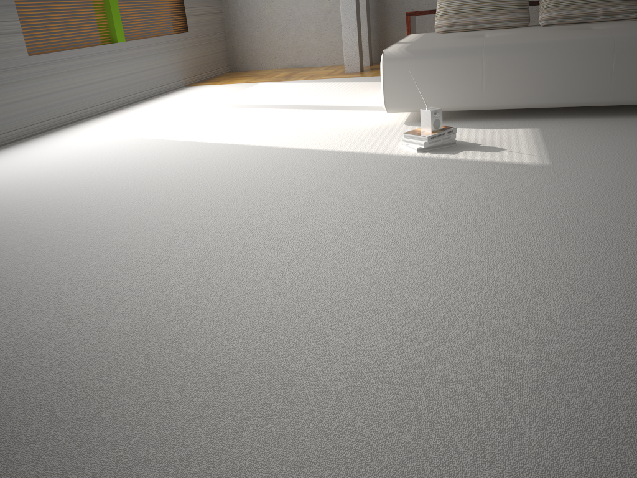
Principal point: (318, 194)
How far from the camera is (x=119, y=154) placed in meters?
3.85

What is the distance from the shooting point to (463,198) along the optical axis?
2433 mm

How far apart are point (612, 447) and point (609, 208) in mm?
1325

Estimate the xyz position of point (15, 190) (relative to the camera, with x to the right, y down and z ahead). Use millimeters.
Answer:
(-1768, -25, 3212)

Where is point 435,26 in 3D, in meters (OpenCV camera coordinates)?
(1.03, -1.49, 4.85)

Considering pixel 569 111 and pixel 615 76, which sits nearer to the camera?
pixel 615 76

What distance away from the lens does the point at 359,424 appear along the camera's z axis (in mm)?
1197

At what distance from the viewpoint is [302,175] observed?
2972mm

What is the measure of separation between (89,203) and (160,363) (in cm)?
162

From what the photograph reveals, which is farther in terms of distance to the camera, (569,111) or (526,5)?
(526,5)

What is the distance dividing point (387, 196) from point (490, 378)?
51.7 inches

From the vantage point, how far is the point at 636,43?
334 centimetres

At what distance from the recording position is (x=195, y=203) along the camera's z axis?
2.70 metres

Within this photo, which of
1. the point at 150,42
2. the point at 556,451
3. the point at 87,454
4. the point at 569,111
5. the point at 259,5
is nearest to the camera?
the point at 556,451

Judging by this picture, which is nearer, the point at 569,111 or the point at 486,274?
the point at 486,274

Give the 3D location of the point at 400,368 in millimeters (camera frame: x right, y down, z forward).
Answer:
(203, 429, 1364)

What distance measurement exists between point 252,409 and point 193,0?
23.0 feet

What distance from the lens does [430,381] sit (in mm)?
1305

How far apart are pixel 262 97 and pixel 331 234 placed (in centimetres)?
378

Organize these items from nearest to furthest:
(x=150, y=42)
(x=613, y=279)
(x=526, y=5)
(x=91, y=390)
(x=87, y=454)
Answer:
1. (x=87, y=454)
2. (x=91, y=390)
3. (x=613, y=279)
4. (x=526, y=5)
5. (x=150, y=42)

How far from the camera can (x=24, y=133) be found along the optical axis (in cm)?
473

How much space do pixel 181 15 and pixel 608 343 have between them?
6.93 metres

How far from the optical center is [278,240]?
218 cm
